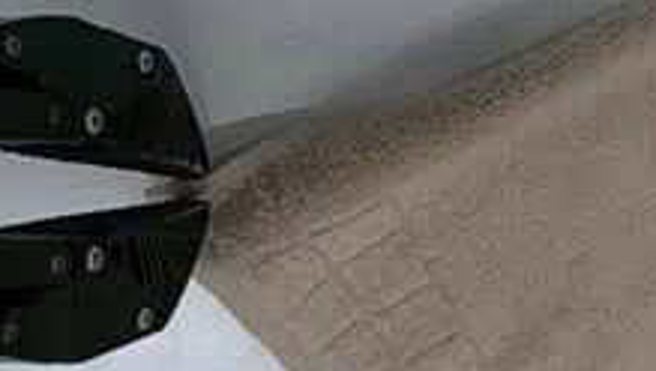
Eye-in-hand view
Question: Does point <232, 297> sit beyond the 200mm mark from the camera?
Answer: Yes.

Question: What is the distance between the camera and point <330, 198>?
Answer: Approximately 223mm.

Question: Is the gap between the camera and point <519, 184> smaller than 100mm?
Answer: No.

